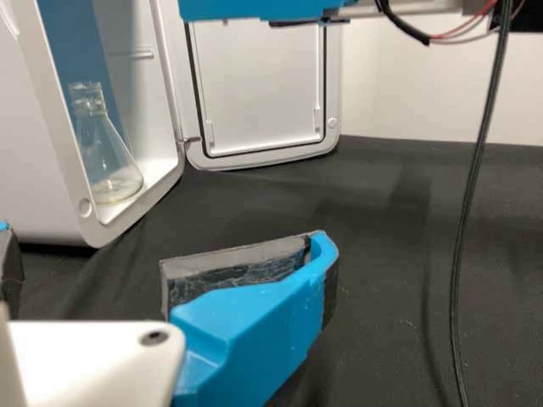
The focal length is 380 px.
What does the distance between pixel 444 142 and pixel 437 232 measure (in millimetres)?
338

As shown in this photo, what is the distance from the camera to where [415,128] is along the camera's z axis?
725 mm

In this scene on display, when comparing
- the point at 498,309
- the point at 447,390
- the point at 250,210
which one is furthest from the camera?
the point at 250,210

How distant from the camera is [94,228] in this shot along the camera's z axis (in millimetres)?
414

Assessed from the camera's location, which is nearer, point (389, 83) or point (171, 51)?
point (171, 51)

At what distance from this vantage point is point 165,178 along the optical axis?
564 mm

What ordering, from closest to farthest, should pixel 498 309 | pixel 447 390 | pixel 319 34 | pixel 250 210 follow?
pixel 447 390 → pixel 498 309 → pixel 250 210 → pixel 319 34

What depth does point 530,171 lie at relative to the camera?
0.553 meters

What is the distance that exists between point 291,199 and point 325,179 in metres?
0.085

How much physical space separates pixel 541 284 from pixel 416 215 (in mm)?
147

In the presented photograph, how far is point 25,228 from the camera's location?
406 millimetres

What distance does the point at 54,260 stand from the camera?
41.0cm

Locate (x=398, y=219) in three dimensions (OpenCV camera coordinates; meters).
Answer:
(0.152, 0.017, 0.449)

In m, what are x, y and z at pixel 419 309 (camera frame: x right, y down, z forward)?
(0.122, 0.085, 0.311)

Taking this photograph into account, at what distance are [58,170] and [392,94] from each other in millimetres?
585

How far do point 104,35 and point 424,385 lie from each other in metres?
0.568

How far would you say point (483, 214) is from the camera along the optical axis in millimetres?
447

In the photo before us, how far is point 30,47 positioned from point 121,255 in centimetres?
21.1

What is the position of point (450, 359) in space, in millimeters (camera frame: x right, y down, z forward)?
(124, 106, 265)

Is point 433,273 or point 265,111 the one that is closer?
point 433,273

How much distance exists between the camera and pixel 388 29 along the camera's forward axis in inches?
26.86

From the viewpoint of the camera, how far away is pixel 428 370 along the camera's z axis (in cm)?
25.8
